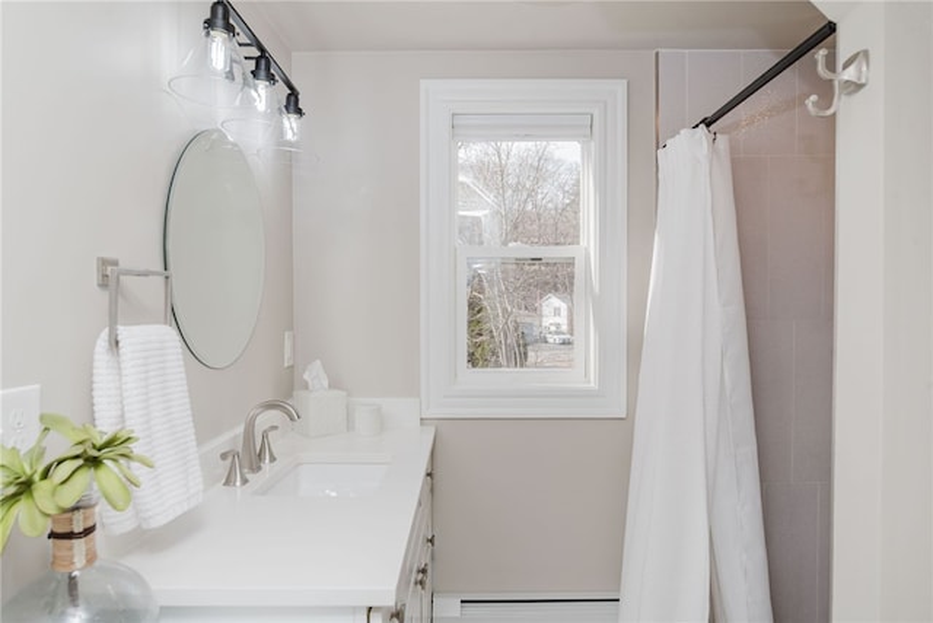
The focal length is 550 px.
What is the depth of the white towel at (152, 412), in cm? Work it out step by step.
Endpoints: (138, 324), (155, 528)
Real size ~ 36.6 cm
Apparent size = sqrt((155 - 138)**2 + (528 - 324)**2) = 205 px
Depth = focal length * real size / apparent size = 550 * 36.6 / 205 = 98.2 cm
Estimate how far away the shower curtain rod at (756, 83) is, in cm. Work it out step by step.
Endpoints: (703, 125), (835, 23)
Real size ~ 42.0 cm
Apparent size = sqrt((835 - 703)**2 + (125 - 23)**2) = 167 px
Depth = focal length * real size / apparent size = 550 * 42.0 / 167 = 138.3 cm
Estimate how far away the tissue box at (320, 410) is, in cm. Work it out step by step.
Endpoints: (293, 402), (347, 402)
Real size ~ 19.8 cm
Apparent size = 347 - 293 = 54 px
Depth = focal length * real size / apparent size = 550 * 19.8 / 54 = 201.7 cm
